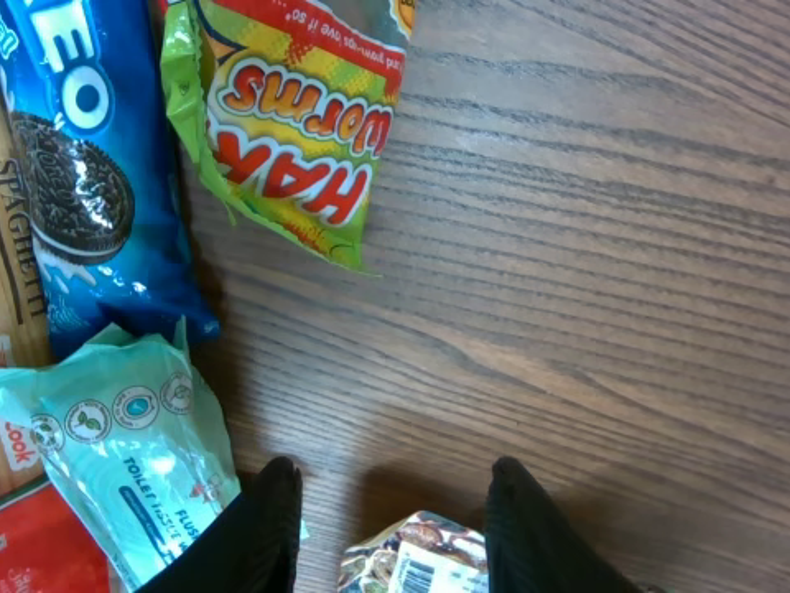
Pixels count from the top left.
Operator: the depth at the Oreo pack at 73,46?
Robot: Approximately 15.2 centimetres.
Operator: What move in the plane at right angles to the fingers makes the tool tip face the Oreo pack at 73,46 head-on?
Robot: 8.9 centimetres to the left and 7.0 centimetres up, roughly.
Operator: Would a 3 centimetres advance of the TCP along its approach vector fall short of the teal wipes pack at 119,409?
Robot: Yes
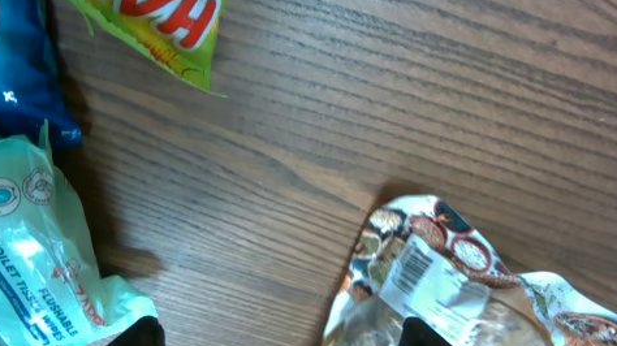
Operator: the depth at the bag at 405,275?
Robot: Approximately 22.9 centimetres.
